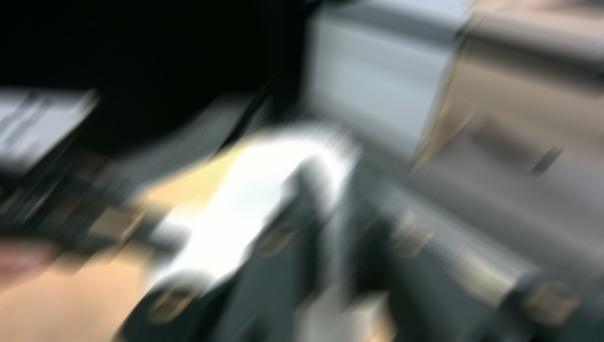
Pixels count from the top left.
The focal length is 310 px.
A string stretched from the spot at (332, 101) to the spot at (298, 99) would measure 0.3 meters.
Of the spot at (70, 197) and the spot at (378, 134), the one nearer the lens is the spot at (70, 197).
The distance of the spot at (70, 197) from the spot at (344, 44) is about 1.4 meters.
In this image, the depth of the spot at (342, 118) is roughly 1.7 meters.
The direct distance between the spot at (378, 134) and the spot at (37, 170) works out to 1.5 meters.
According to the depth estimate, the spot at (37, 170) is 0.2 meters from the camera.
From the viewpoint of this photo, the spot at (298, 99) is 1.5 meters away.
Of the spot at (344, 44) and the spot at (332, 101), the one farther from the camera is the spot at (332, 101).
